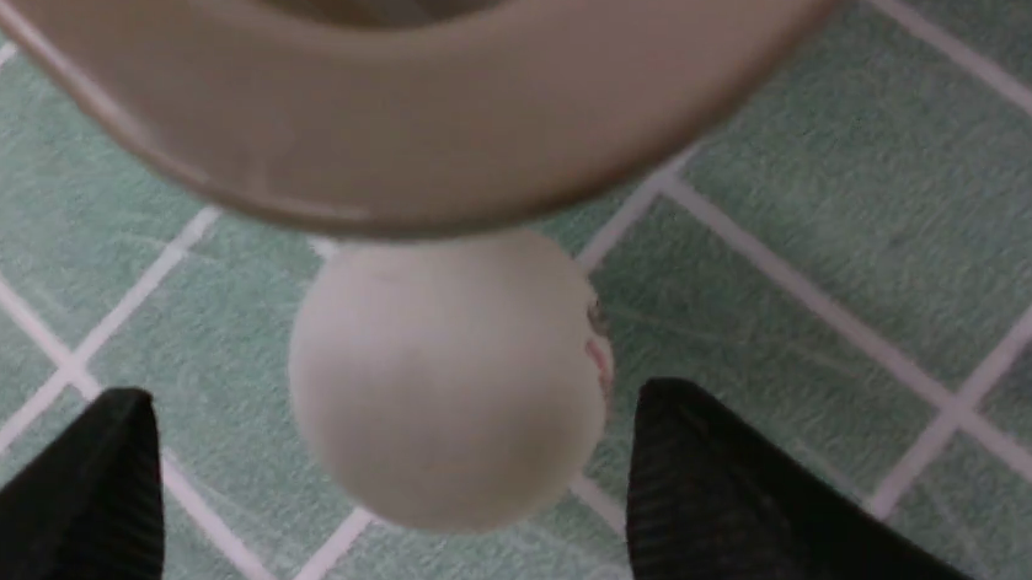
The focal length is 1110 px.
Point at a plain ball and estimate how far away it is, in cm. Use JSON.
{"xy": [448, 359], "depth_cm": 12.5}
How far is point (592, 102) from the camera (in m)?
0.075
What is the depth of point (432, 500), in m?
0.129
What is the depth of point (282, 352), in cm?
16.6
